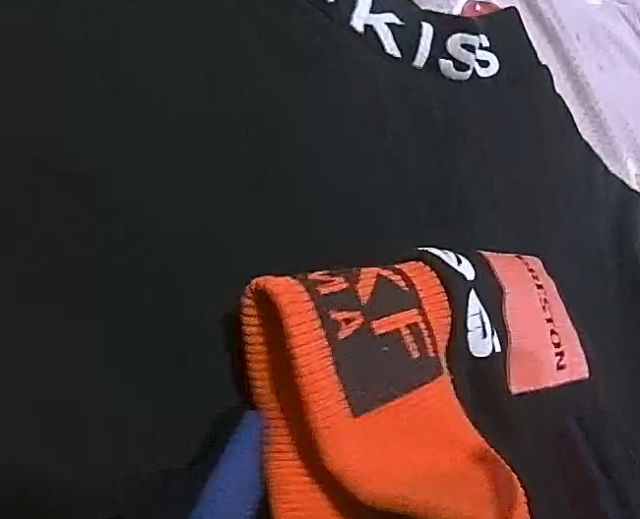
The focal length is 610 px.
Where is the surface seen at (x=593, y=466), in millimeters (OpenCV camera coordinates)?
(40, 31, 80)

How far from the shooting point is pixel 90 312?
9.7cm

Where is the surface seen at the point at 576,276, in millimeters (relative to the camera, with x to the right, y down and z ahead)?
(97, 6, 217)

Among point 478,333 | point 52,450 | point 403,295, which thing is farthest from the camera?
point 478,333

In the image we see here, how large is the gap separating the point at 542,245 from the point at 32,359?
0.174m

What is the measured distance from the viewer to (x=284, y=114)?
0.143m

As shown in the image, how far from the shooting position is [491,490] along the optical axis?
4.09 inches

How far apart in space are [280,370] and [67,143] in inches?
2.25

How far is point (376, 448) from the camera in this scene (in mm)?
104

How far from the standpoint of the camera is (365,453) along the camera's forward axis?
0.103m

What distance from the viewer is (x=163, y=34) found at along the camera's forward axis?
0.125m

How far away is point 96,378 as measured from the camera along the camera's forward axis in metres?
0.095

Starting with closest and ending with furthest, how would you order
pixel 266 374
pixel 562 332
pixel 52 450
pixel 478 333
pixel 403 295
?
pixel 52 450 < pixel 266 374 < pixel 403 295 < pixel 478 333 < pixel 562 332

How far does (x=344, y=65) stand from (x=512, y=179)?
8.0cm

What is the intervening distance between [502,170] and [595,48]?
23.1 cm

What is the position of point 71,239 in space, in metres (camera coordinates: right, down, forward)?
(-0.043, -0.004, 0.098)

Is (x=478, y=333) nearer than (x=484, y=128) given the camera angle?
Yes

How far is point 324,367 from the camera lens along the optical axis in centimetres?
11.0

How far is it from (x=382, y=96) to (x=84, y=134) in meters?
0.097

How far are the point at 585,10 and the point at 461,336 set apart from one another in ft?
1.130

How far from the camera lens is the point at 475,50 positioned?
21.2 cm

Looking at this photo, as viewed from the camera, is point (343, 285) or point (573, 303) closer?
point (343, 285)

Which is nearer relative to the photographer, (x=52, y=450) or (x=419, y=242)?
(x=52, y=450)
